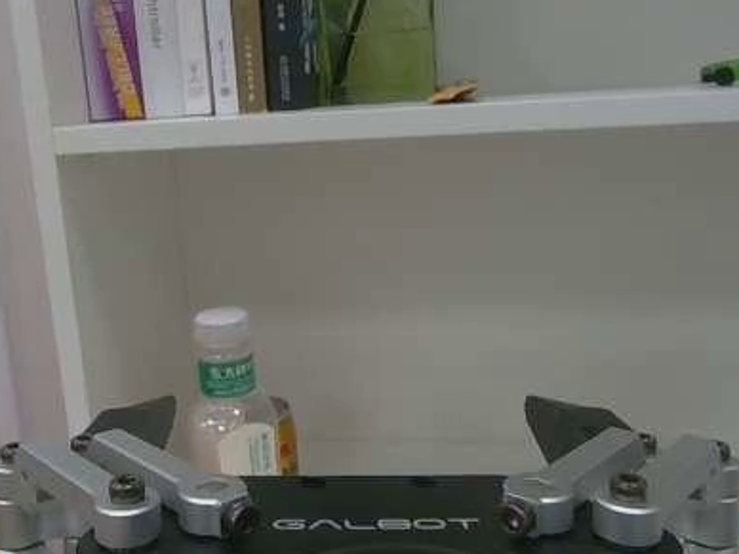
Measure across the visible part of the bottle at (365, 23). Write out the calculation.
True size ≈ 8.5 cm
Opposite edges: (321, 24), (433, 22)
Apparent size = sqrt((433 - 321)^2 + (24 - 22)^2) = 112 px
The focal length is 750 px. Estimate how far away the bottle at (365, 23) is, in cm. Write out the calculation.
Distance from the camera = focal length * true size / apparent size = 750 * 8.5 / 112 = 56.9 cm
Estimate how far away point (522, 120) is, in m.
0.456
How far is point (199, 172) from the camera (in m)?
0.740
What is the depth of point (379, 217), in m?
0.723
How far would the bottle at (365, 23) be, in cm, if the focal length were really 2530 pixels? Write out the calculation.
Distance from the camera = focal length * true size / apparent size = 2530 * 8.5 / 112 = 192.0 cm
